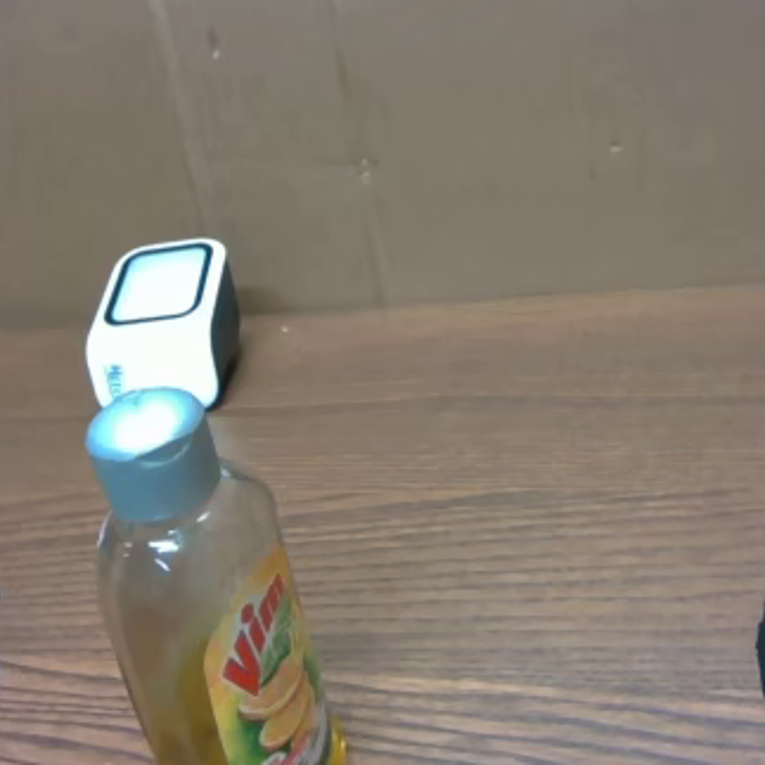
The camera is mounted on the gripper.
Q: Should the TCP slide left or right to align with the bottle at (197,583)? Reply in plain English.
A: The bottle at (197,583)? left.
Q: How deep is the bottle at (197,583) relative to the fingertips, in the gripper's pointing direction? Reply in plain English.
A: 8.6 cm.
